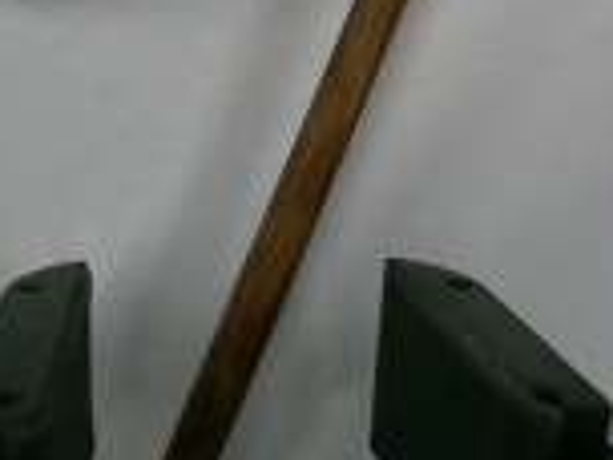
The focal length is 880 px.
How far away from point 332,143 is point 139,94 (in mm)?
27

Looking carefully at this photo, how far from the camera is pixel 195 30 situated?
116 millimetres

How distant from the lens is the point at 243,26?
0.12 meters

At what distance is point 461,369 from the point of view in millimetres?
82

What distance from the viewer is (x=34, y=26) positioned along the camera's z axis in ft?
0.37

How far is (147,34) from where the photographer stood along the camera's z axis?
11.5 cm

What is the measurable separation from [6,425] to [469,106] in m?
0.08

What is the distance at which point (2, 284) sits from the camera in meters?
0.11

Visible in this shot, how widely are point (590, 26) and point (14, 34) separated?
0.250 ft

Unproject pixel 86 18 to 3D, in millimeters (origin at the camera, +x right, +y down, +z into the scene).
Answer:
(-29, -28, 114)

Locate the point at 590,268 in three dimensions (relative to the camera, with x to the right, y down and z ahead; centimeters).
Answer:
(3.7, 0.5, 12.5)

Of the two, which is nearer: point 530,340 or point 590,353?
point 530,340

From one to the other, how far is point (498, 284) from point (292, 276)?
0.03 meters

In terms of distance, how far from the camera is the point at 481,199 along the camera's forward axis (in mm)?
123

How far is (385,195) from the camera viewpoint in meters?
0.12

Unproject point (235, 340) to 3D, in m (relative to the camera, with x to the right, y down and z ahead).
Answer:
(-0.009, 0.014, 0.108)

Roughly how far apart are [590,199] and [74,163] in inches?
2.73

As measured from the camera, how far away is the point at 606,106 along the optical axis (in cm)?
12.5

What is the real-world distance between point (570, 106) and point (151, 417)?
0.07 meters

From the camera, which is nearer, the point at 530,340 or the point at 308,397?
the point at 530,340

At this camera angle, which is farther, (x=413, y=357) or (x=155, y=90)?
(x=155, y=90)
